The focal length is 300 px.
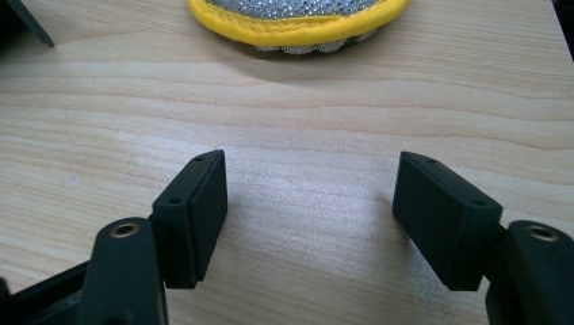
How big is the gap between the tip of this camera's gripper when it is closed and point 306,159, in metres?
0.009

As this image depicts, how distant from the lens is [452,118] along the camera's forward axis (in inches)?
4.97

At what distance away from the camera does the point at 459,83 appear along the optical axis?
0.14 metres

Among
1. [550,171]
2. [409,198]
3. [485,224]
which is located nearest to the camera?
[485,224]

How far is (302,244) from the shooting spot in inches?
3.98

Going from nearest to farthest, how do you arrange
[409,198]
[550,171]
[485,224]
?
1. [485,224]
2. [409,198]
3. [550,171]

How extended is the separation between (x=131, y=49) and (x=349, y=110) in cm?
11.2

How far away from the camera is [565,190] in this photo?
0.11 meters

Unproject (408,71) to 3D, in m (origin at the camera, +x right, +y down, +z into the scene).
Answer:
(0.058, -0.043, 0.139)

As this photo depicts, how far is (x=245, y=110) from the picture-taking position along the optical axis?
128mm

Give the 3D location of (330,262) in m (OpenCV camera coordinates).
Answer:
(0.015, 0.033, 0.098)

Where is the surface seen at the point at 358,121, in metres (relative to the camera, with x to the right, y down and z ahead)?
(0.030, -0.017, 0.125)

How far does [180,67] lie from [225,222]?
81 millimetres

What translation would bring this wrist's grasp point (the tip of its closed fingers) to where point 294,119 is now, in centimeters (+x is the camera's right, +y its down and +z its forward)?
(-0.5, -2.5, 1.3)

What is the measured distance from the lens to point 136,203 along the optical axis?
0.355 feet

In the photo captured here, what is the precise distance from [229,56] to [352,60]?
0.06m

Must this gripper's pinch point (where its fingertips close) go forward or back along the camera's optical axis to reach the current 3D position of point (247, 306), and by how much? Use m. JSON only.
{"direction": "back", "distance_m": 0.020}

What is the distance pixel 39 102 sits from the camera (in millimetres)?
131

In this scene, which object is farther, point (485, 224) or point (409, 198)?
point (409, 198)

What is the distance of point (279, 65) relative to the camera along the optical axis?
141 mm

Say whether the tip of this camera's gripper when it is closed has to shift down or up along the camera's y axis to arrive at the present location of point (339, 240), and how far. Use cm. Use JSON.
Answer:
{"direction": "down", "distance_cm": 2.0}

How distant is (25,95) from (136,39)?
5.5cm

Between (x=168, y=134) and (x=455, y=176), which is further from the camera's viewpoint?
(x=168, y=134)

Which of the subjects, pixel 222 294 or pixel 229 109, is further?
pixel 229 109

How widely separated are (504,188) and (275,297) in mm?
94

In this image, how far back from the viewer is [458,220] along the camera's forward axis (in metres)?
0.06

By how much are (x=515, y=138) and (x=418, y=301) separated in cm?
8.1
